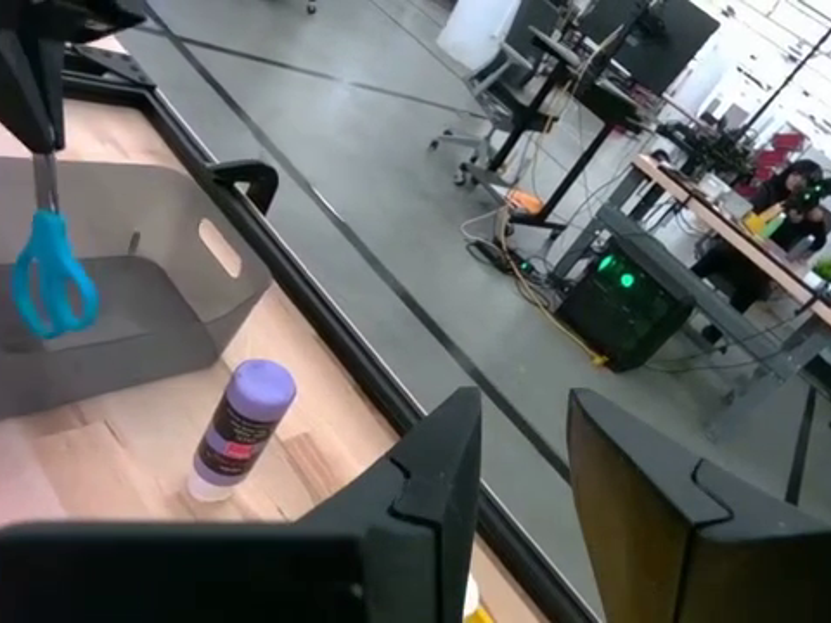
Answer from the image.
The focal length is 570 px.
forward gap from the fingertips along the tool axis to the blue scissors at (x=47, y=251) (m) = 0.206
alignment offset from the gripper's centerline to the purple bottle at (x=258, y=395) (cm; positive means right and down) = [-12.1, 8.6]
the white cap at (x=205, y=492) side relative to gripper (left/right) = left
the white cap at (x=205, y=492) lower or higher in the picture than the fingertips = lower
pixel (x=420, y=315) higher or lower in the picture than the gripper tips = higher
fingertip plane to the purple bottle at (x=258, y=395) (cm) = 16.1
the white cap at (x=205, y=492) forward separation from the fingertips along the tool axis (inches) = 6.9
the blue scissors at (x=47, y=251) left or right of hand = left
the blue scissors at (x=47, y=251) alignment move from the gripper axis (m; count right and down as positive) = [-0.247, 0.021]
